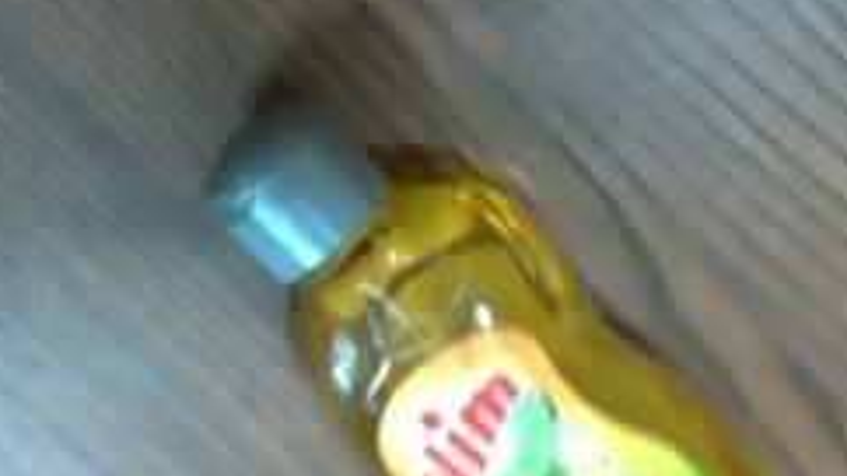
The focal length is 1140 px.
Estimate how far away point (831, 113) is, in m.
0.244
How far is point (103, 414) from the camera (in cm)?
27.1
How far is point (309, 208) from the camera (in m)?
0.216
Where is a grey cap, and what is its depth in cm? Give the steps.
Pixel: (292, 183)
Opposite edges: (237, 133), (346, 242)
Size in pixels = sqrt((346 - 237)^2 + (242 - 133)^2) = 154 px
Physical size: about 3.0 cm
Distance from the camera = focal length * physical size / size in pixels = 1140 * 3.0 / 154 = 22.2 cm
